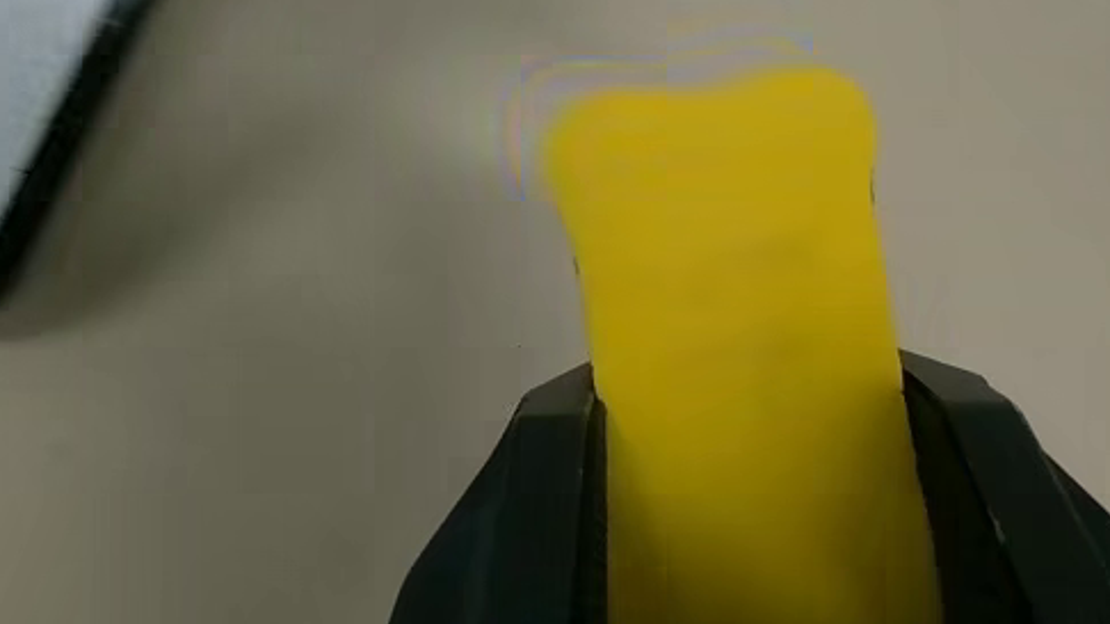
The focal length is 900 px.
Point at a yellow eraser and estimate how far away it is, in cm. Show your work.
Pixel: (770, 568)
Opposite edges: (608, 420), (900, 383)
Size in the image = sqrt((900 - 608)^2 + (420 - 383)^2) = 294 px
True size ≈ 2.8 cm
Distance from the camera = focal length * true size / size in the image = 900 * 2.8 / 294 = 8.6 cm
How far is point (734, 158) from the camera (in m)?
0.096
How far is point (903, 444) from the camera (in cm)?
8.3
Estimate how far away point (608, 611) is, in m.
0.079
